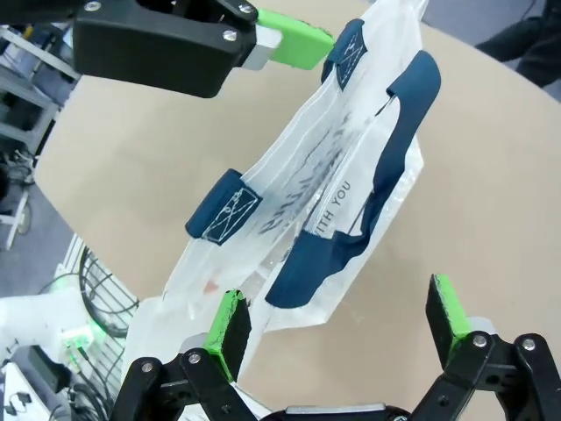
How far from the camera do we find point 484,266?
33.7 centimetres

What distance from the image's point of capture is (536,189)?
0.329m

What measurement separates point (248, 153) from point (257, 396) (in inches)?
13.31

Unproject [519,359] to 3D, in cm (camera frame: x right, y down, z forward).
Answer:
(7.5, 4.3, 7.1)

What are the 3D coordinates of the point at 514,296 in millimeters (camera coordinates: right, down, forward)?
(302, 96, 317)

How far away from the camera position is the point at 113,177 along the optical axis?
0.511m

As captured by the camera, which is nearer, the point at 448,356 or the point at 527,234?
the point at 448,356

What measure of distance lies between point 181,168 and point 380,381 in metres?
0.416

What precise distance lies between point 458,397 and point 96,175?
60.8 cm

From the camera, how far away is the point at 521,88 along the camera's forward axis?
35.3 cm

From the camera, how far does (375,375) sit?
1.148 feet

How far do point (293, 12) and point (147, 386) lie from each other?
58.4cm

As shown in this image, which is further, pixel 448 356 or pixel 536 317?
pixel 536 317

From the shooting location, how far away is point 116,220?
1.616 feet

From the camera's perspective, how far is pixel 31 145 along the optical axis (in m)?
1.917

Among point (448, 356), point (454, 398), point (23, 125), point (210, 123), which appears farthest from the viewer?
point (23, 125)

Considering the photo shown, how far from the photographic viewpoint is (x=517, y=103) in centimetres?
35.3
